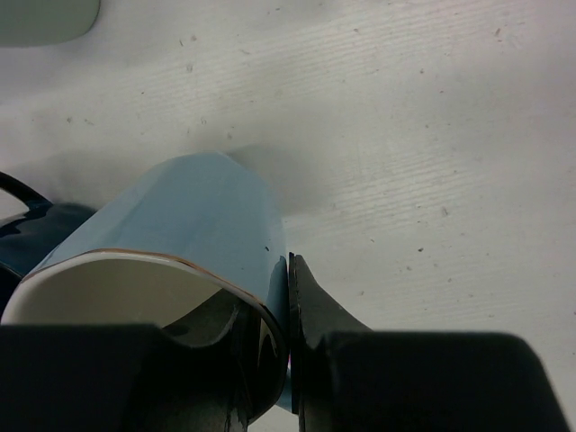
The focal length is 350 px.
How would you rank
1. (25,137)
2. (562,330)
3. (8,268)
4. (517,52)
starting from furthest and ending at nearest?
(562,330) > (25,137) > (517,52) > (8,268)

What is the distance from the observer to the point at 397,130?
0.21 meters

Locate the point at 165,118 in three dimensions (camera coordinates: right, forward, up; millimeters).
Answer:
(-79, 216, 62)

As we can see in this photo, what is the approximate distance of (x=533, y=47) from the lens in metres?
0.19

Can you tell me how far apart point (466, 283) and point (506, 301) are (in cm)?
3.3

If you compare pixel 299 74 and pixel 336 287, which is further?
pixel 336 287

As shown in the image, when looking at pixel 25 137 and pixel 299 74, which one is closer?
pixel 299 74

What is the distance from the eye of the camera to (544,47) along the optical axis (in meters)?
0.19

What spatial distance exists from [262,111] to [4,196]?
190 mm

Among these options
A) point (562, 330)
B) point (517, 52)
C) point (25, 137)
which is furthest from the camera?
point (562, 330)

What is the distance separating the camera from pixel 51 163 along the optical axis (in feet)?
0.75

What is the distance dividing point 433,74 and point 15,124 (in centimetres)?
26.0

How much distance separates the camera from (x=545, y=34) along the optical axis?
19.0cm

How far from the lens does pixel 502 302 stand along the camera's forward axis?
0.25 m

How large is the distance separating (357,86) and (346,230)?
9.0cm

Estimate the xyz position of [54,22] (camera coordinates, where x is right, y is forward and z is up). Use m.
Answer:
(-0.115, 0.167, 0.095)

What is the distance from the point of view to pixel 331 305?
88 millimetres

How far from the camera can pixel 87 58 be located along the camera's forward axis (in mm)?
207

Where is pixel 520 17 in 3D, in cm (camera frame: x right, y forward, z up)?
(12.3, 18.8, 10.9)

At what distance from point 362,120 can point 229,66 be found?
0.09 meters

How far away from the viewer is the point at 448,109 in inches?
8.09

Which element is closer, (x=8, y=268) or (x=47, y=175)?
(x=8, y=268)

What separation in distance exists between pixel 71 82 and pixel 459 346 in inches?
9.96
